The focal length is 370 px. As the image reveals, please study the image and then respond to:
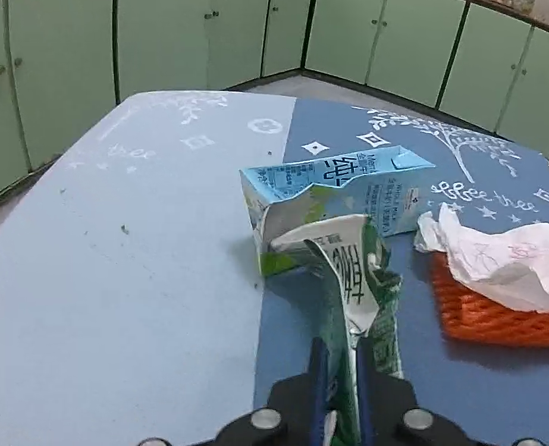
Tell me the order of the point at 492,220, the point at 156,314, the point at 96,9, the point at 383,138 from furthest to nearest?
the point at 96,9 > the point at 383,138 > the point at 492,220 > the point at 156,314

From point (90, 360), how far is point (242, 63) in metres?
1.879

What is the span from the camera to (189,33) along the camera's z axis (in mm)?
1423

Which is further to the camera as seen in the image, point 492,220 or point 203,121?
point 203,121

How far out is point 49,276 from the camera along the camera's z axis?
18.3 cm

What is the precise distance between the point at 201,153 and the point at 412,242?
178mm

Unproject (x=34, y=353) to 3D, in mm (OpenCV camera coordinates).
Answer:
(-123, 58, 144)

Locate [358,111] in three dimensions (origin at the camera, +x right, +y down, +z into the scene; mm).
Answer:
(88, -125, 384)

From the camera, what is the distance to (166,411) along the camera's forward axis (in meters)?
0.129

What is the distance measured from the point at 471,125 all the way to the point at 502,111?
0.201 meters

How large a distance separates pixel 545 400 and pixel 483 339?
0.050 metres

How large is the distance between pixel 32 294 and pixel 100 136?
0.189 meters

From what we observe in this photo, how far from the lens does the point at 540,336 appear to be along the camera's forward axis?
139 mm

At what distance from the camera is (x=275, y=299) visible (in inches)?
7.06

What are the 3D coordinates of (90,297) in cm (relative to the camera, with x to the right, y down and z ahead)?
(-9.9, 3.6, 17.4)

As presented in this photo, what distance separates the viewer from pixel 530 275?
5.53 inches

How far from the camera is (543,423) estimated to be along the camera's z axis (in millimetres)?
118

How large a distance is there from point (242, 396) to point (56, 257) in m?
0.144

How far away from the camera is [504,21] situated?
1.383 metres

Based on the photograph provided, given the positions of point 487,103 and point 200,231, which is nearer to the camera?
point 200,231

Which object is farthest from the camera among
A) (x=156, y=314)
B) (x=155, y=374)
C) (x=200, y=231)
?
(x=200, y=231)

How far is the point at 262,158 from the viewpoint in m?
0.290

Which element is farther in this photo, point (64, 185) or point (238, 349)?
point (64, 185)
